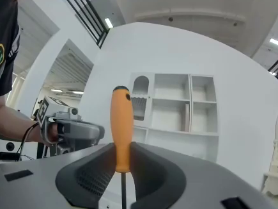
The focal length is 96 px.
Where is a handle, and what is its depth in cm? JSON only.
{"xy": [122, 126], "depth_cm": 10.5}
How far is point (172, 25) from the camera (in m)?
3.631
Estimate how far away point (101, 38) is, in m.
2.403
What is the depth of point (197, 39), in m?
1.455
